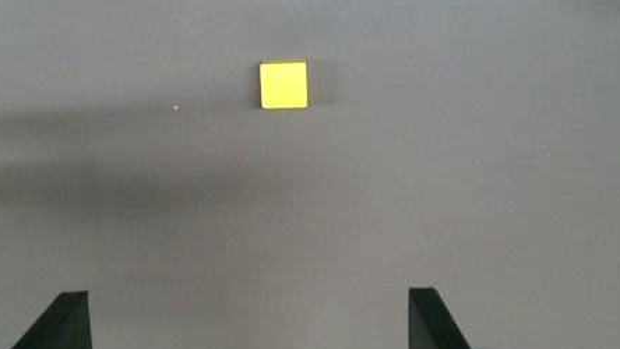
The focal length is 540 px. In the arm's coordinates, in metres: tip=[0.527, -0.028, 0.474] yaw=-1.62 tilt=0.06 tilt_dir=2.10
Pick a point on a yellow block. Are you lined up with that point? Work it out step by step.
Yellow block: at (284, 78)
Where the gripper would land: (291, 99)
Error right in the picture ≈ -0.008 m
Error up in the picture ≈ 0.023 m
Picture right, in the arm's axes = (cos(yaw), sin(yaw)) = (cos(-1.62), sin(-1.62)) = (-0.049, -0.999)
Picture up, in the arm's axes = (-sin(yaw), cos(yaw)) = (0.999, -0.049)
Move = error right × picture right + error up × picture up = -0.008 × (-0.049, -0.999) + 0.023 × (0.999, -0.049) = (0.023, 0.007) m
Target = tip + move = (0.527, -0.028) + (0.023, 0.007) = (0.550, -0.021) m
Length of the move = √(0.023² + 0.007²) = 0.024 m
Lined up (within 0.02 m)? 0.024 ≥ 0.02, so no
